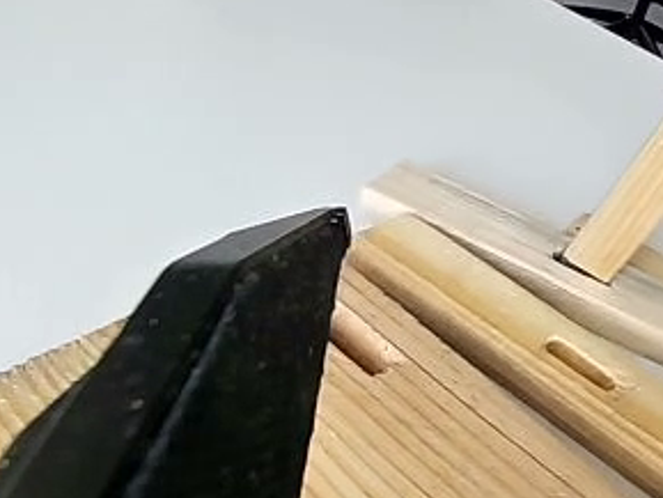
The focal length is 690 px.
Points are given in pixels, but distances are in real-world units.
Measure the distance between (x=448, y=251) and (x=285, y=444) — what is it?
0.216 metres

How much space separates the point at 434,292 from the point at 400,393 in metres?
0.059

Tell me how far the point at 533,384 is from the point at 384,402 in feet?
0.198

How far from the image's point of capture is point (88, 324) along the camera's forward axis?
0.938 feet

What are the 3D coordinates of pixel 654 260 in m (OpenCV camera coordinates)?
(0.156, 0.007, 0.316)

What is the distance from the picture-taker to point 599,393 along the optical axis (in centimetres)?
24.3

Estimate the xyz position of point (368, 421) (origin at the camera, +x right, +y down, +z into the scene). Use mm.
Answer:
(12, 52, 220)

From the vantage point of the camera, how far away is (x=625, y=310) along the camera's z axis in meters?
0.285

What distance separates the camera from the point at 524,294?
27.8cm

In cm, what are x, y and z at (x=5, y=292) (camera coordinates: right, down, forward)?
(-11.6, 1.4, 29.5)

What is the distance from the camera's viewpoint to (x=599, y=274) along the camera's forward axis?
0.295 meters

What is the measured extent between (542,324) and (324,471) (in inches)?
4.19

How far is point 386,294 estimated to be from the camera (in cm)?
28.5

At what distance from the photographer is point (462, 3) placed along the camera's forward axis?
2.046 ft

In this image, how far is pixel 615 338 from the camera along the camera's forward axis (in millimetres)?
286

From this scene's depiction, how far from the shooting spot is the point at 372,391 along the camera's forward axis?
23.0 cm
